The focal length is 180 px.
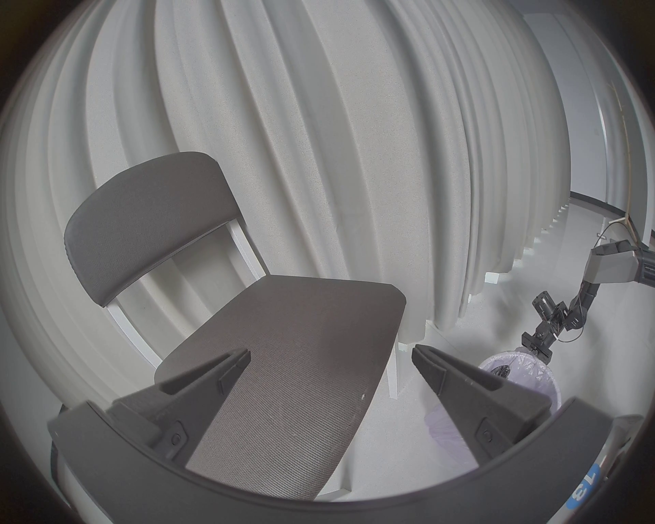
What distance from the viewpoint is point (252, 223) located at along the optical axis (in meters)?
0.400

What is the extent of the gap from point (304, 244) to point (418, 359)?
0.375 m

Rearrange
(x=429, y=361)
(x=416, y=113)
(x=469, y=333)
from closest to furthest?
1. (x=429, y=361)
2. (x=416, y=113)
3. (x=469, y=333)

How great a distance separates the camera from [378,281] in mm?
496

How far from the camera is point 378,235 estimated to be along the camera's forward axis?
446 millimetres

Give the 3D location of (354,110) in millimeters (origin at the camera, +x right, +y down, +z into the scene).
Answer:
(63, -328, 305)

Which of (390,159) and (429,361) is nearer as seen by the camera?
(429,361)

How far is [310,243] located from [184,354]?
36.5cm

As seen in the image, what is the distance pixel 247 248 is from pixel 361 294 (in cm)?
33.5

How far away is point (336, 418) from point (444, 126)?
0.542 metres

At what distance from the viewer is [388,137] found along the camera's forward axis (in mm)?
316

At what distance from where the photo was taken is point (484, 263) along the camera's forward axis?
0.577 meters

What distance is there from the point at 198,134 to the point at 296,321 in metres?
0.470

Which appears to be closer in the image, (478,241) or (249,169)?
(249,169)

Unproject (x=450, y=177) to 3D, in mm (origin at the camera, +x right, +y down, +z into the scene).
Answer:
(296, -199, 339)

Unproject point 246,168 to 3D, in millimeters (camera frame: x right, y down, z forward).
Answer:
(-165, -197, 323)

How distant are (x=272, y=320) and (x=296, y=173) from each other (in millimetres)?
272

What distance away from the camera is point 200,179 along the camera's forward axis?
1.054 feet

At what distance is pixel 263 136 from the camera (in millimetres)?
309

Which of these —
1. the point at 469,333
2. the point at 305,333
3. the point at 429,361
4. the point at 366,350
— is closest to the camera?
the point at 429,361

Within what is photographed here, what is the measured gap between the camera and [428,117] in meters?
0.301

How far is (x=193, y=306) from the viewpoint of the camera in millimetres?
394
